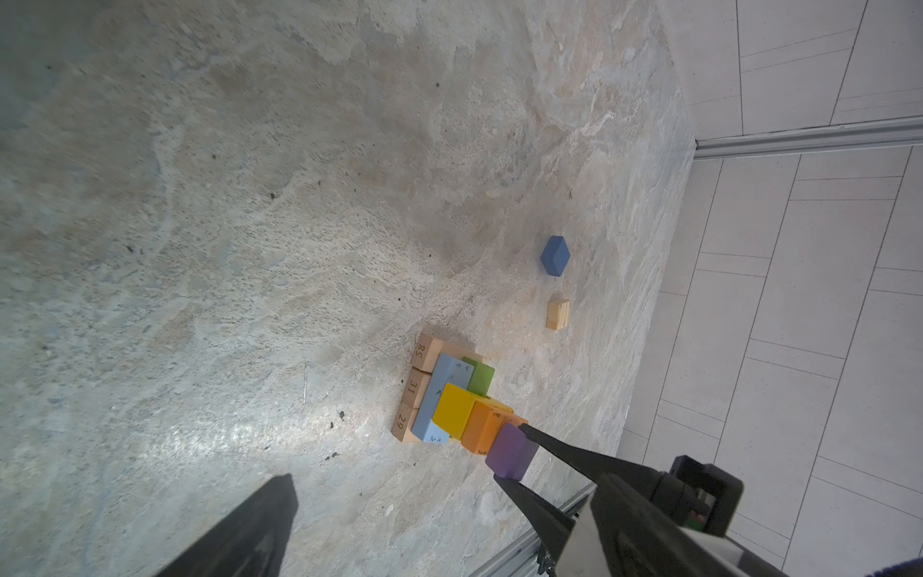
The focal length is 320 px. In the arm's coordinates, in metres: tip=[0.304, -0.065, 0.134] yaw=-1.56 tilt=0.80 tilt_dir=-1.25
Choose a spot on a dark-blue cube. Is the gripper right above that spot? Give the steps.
Dark-blue cube: at (555, 255)
Going straight down, the gripper lands at: (282, 364)
Gap right in the picture ~ 0.276 m
Gap up in the picture ~ 0.039 m
Picture right, in the arm's axes = (cos(yaw), sin(yaw)) = (cos(-1.56), sin(-1.56)) = (0.011, -1.000)
Picture up, in the arm's axes = (-sin(yaw), cos(yaw)) = (1.000, 0.011)
Move = gap right * picture right + gap up * picture up = 0.276 * (0.011, -1.000) + 0.039 * (1.000, 0.011) = (0.042, -0.276) m
Goal = tip + move = (0.304, -0.065) + (0.042, -0.276) = (0.346, -0.341) m
Distance to move = sqrt(0.042**2 + (-0.276)**2) = 0.279 m
Lined up (within 0.02 m)? 0.279 >= 0.02, so no
